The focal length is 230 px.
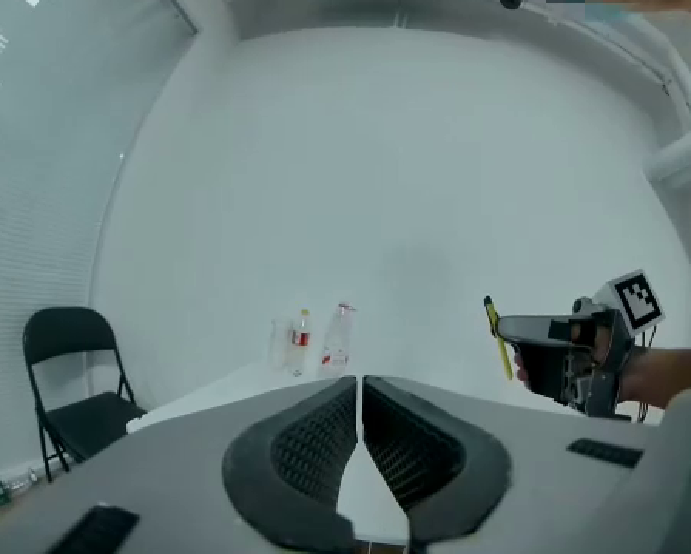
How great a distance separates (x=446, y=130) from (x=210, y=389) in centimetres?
130.7

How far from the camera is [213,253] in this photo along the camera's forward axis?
963 millimetres

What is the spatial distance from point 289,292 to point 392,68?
1235 mm

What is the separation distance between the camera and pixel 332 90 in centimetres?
97.1

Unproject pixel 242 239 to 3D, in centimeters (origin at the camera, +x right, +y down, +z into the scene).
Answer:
(-44.1, -15.5, 94.9)

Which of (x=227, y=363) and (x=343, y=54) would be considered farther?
(x=343, y=54)

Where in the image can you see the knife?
(497, 337)

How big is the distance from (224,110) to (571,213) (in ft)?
6.09

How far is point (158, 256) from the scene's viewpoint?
101.4 centimetres

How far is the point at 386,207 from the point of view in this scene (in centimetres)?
87.2

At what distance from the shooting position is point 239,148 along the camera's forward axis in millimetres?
1009

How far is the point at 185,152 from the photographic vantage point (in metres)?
1.07

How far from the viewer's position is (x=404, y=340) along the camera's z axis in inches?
32.29

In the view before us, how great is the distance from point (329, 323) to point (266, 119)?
1.04 metres

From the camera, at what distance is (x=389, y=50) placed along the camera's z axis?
0.95 m

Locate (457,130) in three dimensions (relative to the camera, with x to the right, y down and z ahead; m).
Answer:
(0.494, -0.651, 0.854)

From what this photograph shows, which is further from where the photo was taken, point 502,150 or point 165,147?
point 165,147

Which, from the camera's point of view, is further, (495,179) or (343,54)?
(343,54)
